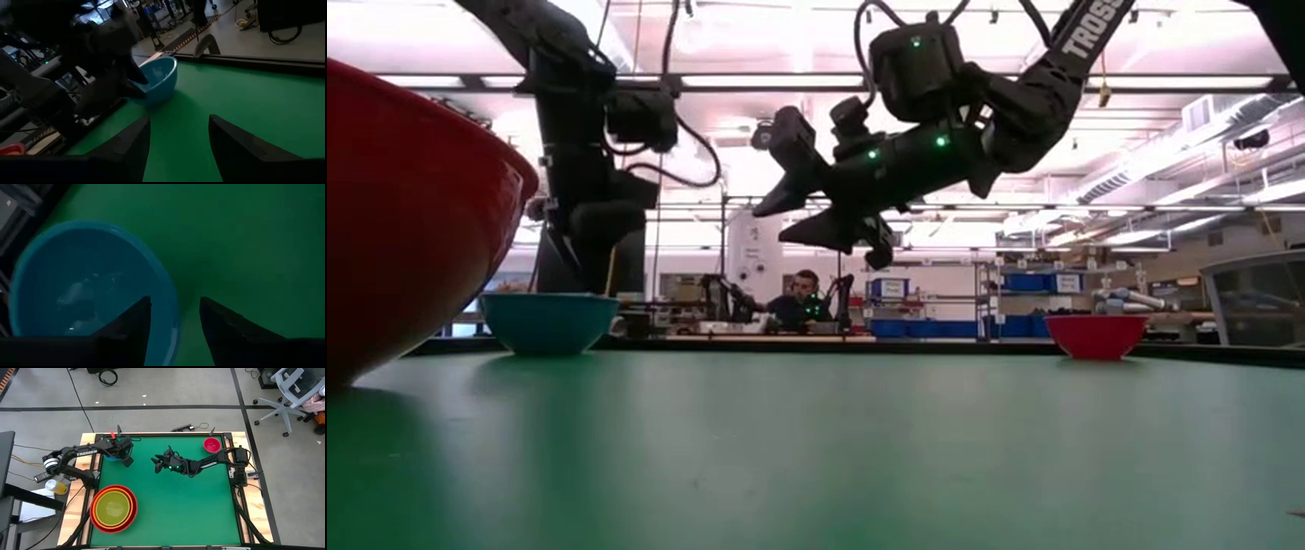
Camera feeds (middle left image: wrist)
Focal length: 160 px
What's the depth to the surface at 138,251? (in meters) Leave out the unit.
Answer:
0.117
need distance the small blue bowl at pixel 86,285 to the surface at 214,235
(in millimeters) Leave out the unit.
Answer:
140
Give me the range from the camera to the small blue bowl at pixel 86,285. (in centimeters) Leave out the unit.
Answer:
17.3
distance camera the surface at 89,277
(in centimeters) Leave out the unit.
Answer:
17.1
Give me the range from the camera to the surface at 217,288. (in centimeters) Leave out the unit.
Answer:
16.6
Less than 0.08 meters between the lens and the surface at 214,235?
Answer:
No
